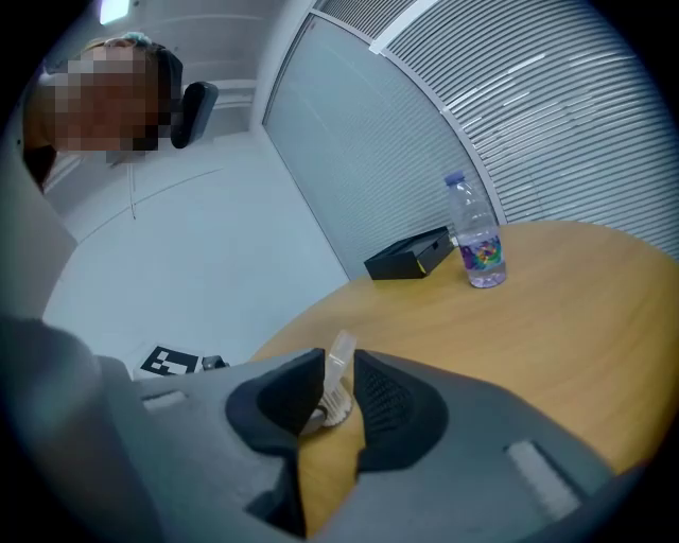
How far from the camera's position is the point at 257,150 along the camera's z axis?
1.350 m

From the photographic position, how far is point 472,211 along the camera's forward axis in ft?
0.629

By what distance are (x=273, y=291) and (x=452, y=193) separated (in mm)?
1257

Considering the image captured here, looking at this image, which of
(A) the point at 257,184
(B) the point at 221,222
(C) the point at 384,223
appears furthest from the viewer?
(A) the point at 257,184

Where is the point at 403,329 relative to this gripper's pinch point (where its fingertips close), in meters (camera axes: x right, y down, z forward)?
(0.117, 0.047, 0.152)

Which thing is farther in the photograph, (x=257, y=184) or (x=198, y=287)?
(x=257, y=184)

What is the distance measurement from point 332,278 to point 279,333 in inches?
35.03

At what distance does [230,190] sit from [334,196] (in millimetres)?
980

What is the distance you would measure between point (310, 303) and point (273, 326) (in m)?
0.351

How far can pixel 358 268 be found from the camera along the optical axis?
1212 millimetres

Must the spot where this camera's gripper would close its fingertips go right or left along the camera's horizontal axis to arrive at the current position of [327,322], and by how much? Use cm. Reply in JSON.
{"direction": "left", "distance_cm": 3.2}

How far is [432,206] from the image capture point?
2.078 ft

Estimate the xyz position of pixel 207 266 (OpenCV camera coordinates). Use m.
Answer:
(-1.010, -0.038, 1.007)

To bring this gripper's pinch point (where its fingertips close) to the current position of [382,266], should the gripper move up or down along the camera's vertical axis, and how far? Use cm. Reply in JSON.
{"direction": "up", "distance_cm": 7.0}

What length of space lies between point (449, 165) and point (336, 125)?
65.9cm

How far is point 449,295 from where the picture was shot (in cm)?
27.0

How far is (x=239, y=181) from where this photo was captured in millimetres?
1222

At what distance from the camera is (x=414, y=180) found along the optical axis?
63.3 cm

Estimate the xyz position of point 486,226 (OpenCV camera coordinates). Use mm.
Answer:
(218, -68, 185)

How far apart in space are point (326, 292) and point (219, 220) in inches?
43.63

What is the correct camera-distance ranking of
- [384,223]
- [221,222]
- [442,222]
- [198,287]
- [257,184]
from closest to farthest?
[442,222] < [384,223] < [198,287] < [221,222] < [257,184]

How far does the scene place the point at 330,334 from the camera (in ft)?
1.253

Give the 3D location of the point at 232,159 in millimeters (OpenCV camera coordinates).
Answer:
(-1071, -1119, 1217)

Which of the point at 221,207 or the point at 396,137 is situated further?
the point at 221,207

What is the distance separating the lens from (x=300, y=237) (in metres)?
1.397

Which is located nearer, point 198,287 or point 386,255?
point 386,255

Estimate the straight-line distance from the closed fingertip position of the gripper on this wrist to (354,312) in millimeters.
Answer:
335
